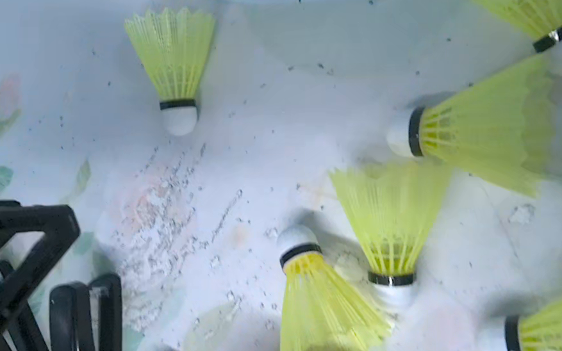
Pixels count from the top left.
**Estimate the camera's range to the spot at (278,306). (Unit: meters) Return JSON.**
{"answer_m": 0.288}

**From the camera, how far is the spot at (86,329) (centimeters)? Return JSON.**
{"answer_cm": 30.0}

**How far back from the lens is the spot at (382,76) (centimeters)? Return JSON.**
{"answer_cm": 28.5}

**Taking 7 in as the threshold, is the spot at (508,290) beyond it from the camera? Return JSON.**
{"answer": true}

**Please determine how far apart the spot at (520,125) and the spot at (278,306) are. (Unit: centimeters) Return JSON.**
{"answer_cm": 17.1}

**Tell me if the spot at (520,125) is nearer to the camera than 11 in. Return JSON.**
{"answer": true}

